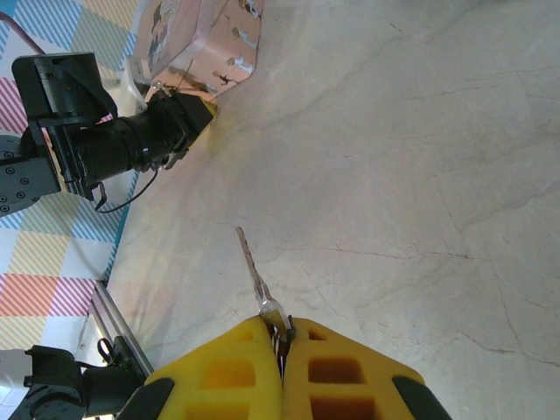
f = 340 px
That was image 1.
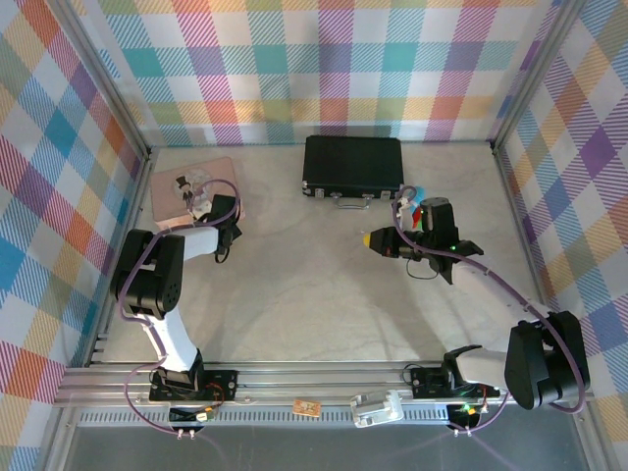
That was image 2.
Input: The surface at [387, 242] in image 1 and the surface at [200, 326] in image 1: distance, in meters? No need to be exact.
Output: About 0.26 m.
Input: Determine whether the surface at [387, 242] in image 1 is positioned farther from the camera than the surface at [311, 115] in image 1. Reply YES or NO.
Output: NO.
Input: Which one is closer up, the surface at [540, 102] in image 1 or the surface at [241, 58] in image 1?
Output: The surface at [540, 102] in image 1.
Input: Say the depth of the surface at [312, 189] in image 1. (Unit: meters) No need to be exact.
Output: About 0.32 m.
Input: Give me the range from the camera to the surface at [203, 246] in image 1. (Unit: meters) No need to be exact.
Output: About 0.44 m.
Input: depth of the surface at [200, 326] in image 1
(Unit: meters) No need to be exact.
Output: About 0.41 m.
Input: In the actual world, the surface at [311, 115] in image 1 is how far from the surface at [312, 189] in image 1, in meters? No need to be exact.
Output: About 0.08 m.
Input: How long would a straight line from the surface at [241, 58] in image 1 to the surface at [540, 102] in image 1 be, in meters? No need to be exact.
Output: About 0.32 m.
